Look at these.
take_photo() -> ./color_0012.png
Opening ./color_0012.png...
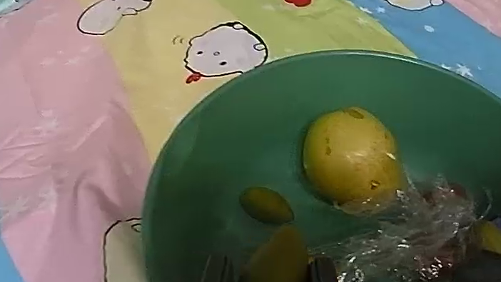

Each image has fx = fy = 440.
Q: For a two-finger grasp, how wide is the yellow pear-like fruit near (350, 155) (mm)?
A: 54 millimetres
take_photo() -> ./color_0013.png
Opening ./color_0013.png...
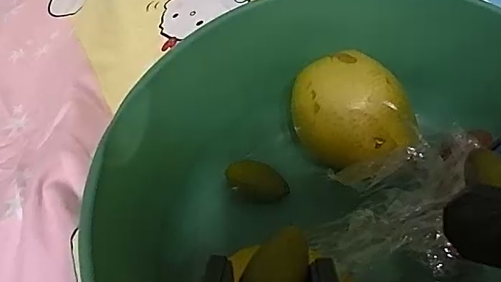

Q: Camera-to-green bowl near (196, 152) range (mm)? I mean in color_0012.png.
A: 208 millimetres
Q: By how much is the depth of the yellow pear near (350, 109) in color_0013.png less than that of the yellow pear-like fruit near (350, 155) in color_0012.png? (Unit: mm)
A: 46 millimetres
